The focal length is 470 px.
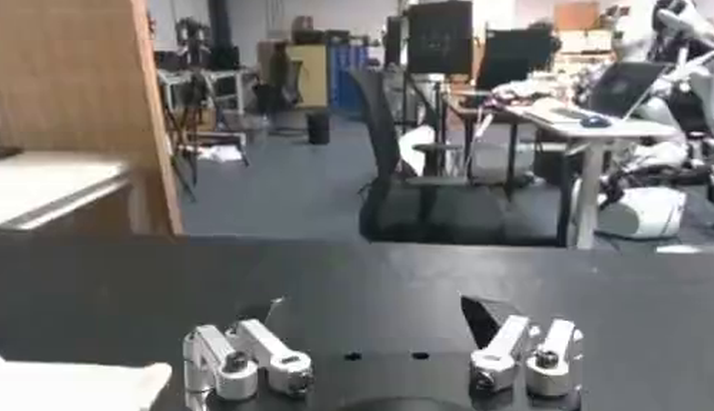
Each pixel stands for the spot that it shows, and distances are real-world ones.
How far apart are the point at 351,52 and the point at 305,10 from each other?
3.217 ft

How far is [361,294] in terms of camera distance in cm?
53.5

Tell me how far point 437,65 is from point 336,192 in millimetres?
1659

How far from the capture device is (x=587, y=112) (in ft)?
5.754

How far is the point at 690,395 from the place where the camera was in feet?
1.214

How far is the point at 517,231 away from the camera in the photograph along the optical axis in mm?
2867

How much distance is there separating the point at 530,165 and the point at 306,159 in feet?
6.916

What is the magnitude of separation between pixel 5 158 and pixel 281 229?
177.2 cm

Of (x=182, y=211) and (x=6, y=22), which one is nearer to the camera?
(x=6, y=22)

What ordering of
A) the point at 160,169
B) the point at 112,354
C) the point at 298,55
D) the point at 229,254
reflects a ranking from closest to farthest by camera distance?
the point at 112,354, the point at 229,254, the point at 160,169, the point at 298,55

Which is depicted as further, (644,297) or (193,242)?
(193,242)

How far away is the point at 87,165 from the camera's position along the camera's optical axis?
3.960ft

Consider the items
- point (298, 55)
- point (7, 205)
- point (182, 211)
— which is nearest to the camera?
point (7, 205)

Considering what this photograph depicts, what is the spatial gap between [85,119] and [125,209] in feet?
1.349

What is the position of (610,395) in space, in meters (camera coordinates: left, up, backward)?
(-0.201, -0.151, -0.372)

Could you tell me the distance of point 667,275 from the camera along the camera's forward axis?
1.828 feet

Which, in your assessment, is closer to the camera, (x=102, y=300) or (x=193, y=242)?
(x=102, y=300)

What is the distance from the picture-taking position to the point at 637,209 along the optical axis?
251.8cm

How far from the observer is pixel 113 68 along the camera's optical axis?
144.7 cm

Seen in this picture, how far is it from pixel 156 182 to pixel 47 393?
95.1 cm

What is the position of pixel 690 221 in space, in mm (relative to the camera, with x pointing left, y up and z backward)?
(-1998, -94, -2782)

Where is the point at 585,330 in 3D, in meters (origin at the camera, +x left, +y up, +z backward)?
(-0.225, -0.122, -0.460)

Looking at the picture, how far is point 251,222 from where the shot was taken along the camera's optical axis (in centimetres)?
310.0
